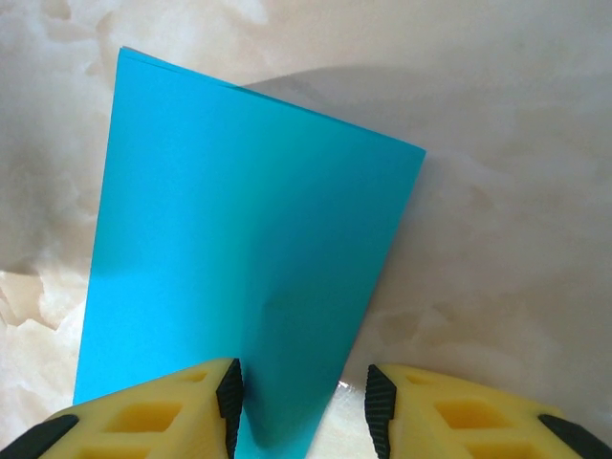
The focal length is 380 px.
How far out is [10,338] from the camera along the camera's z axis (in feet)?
0.528

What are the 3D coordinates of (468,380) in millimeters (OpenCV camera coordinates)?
(36, 32, 82)

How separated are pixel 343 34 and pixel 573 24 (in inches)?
1.66

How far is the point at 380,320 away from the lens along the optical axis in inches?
3.50

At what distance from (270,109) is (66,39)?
7.8 cm

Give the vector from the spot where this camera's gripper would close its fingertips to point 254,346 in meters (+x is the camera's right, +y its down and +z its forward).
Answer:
(-0.015, -0.005, 0.009)

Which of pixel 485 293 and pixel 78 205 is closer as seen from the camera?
pixel 485 293

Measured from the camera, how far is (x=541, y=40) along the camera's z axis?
67 millimetres

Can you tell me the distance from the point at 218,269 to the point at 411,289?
0.169 ft

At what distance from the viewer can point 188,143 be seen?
3.98 inches

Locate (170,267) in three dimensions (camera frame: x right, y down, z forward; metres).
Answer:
(-0.040, 0.010, 0.111)

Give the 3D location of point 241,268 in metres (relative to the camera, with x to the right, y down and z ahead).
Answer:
(-0.017, 0.009, 0.100)

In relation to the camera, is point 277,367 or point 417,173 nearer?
point 417,173

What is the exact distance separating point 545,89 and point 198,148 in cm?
7.9

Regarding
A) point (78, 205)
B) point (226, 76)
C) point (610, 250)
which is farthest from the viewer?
point (78, 205)

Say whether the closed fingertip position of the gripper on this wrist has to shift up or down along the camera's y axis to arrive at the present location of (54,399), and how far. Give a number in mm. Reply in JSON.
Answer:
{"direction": "down", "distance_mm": 33}

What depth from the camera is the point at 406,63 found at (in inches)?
3.03

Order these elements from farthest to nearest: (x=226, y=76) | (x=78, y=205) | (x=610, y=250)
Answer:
(x=78, y=205)
(x=226, y=76)
(x=610, y=250)

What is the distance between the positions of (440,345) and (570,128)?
0.165 ft

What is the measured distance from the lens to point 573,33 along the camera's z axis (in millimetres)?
65

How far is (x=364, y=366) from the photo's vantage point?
9.2cm

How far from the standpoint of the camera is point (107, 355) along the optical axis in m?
0.132

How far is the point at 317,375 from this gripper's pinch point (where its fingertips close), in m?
0.004

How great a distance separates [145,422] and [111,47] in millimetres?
102

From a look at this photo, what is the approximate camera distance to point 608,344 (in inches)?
2.77

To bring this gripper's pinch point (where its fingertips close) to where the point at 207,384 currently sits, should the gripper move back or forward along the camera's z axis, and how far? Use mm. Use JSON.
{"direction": "back", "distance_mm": 18}
